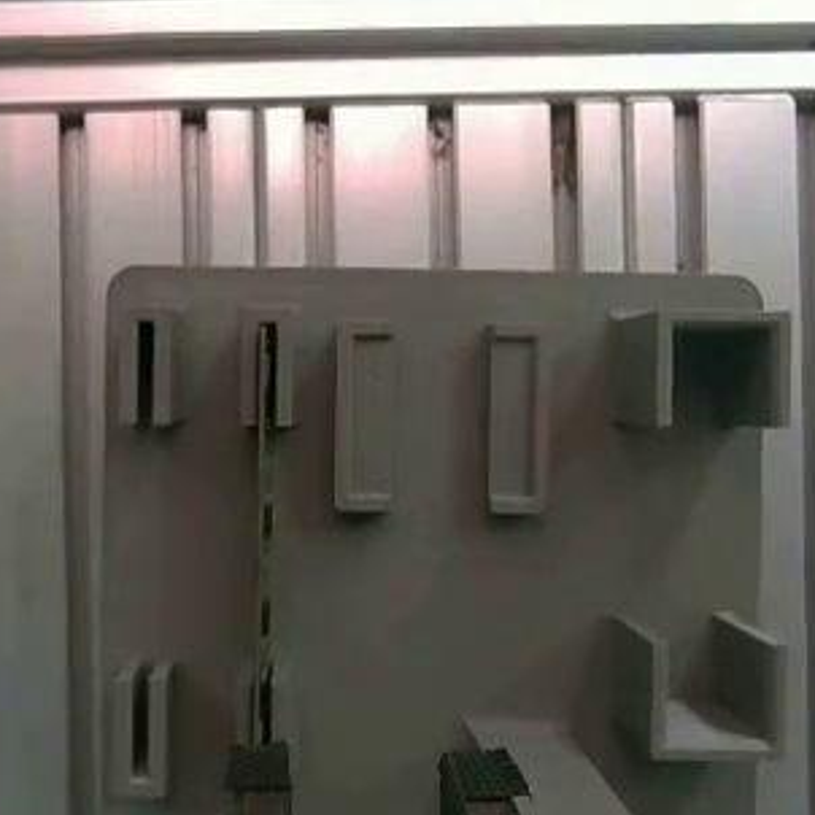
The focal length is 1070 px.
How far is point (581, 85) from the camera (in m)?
0.343
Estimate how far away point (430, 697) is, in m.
0.335
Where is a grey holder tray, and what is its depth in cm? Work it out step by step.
Location: (514, 457)
Edges: (94, 608), (756, 618)
Apparent size = sqrt((756 - 94)^2 + (618 - 608)^2) = 662 px
Actual size ≈ 20.8 cm
Distance from the camera = focal length * actual size / apparent size = 1070 * 20.8 / 662 = 33.6 cm
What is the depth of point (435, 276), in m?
0.336
